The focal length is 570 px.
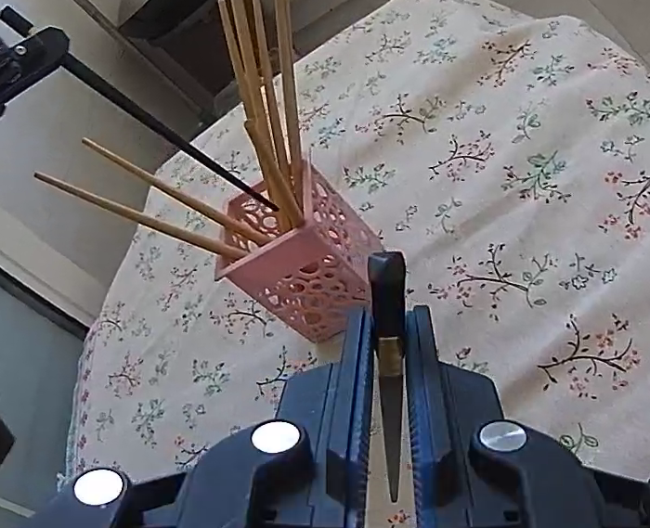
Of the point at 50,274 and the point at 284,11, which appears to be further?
the point at 50,274

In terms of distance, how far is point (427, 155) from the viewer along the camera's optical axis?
45.1cm

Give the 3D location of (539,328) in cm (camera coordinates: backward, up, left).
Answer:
(-31.4, -4.0, -12.3)

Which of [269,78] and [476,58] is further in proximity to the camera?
[476,58]

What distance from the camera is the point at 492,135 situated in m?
0.42

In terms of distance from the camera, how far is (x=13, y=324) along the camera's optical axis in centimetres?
59.9

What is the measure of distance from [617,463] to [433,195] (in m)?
0.24

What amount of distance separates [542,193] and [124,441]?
41.5 cm

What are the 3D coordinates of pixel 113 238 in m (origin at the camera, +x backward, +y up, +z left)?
(-0.958, 0.036, 0.371)

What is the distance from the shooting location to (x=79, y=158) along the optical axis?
3.104 ft

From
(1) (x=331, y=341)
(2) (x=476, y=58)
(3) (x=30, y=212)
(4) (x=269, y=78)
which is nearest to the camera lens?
(4) (x=269, y=78)

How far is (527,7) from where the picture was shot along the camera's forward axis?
0.90 m

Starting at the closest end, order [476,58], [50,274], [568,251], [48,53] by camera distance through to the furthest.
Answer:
[48,53]
[568,251]
[476,58]
[50,274]

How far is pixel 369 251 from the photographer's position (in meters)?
0.40

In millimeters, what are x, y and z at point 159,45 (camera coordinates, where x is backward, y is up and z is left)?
(-1080, 435, 350)

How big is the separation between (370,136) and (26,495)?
502 mm

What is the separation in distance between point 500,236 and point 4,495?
0.52m

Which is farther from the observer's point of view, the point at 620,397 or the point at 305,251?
the point at 305,251

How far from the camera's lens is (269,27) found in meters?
1.14

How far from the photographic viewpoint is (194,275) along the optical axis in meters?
0.56

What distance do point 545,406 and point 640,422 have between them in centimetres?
5.5

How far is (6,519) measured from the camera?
46.0cm

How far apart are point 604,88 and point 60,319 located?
0.64 metres
